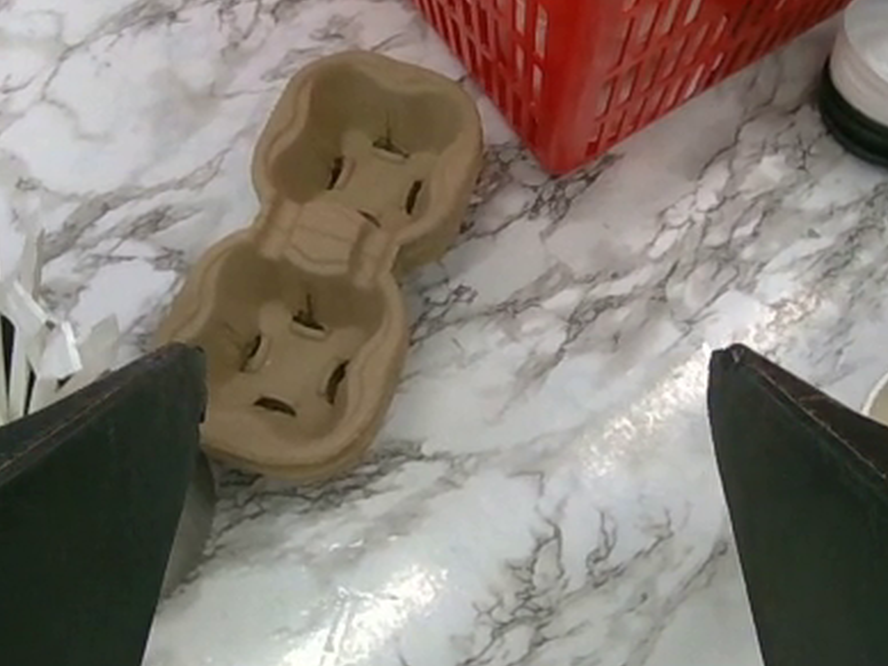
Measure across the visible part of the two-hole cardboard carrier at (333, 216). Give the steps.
Actual size ≈ 21.9 cm
Edge pixels: (235, 468), (394, 61)
Size in the image = √((394 − 235)² + (468 − 61)²) = 437 px
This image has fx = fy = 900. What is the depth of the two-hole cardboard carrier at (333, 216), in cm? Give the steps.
Depth = focal length × actual size / size in the image = 900 × 21.9 / 437 = 45.1 cm
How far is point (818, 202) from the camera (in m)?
0.522
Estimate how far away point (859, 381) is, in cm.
47.8
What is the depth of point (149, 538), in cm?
12.7
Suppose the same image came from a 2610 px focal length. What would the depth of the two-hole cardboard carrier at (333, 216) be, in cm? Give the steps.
Depth = focal length × actual size / size in the image = 2610 × 21.9 / 437 = 130.8 cm
